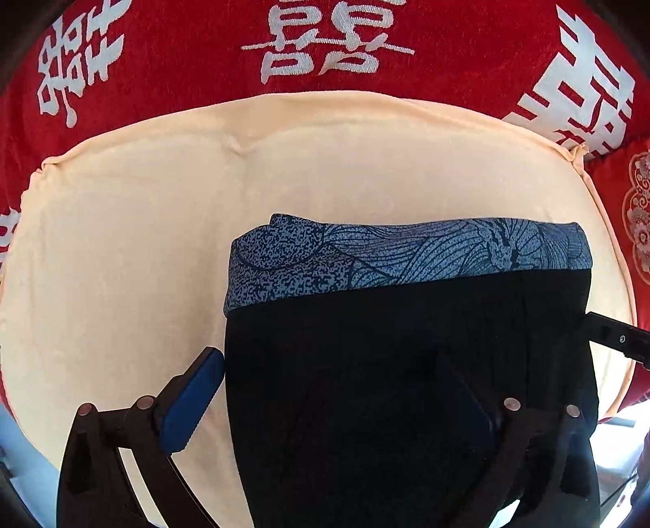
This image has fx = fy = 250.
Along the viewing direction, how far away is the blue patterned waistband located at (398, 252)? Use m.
about 0.103 m
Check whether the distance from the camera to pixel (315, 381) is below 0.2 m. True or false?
true
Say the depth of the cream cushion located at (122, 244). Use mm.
about 178 mm
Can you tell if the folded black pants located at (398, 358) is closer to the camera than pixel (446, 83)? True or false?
true
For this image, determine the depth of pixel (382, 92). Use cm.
about 20.6 cm
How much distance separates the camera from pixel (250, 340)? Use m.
about 0.109 m
